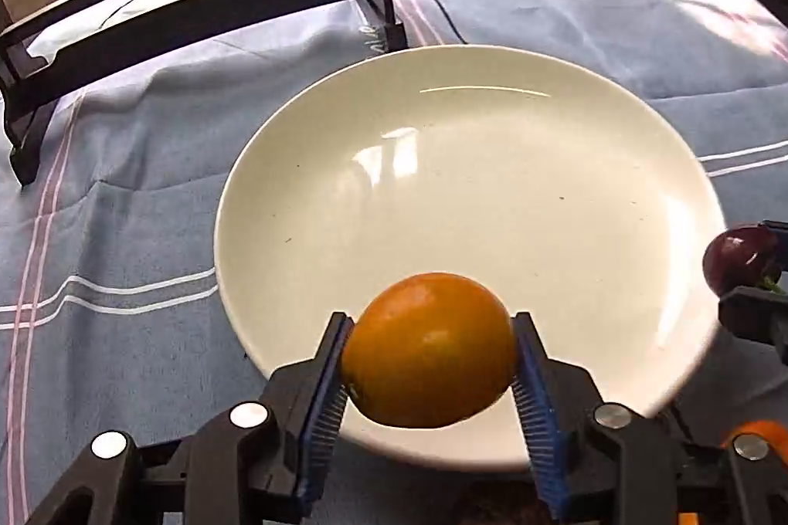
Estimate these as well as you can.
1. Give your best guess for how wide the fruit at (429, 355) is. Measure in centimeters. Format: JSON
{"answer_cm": 3.8}
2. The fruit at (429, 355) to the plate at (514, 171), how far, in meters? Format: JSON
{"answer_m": 0.189}
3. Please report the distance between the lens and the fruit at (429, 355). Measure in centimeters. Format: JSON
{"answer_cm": 9.4}
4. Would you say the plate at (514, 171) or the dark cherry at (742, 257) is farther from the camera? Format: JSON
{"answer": "plate"}
